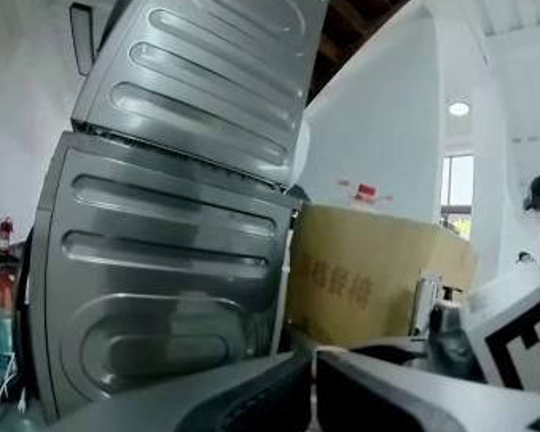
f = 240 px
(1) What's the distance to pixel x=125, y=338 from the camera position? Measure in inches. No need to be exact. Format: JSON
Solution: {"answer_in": 15}
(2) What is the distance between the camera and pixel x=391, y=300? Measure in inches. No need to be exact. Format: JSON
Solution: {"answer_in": 21}
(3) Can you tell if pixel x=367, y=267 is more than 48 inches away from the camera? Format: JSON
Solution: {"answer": false}
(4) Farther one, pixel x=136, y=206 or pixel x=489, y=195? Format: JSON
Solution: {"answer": "pixel x=489, y=195"}
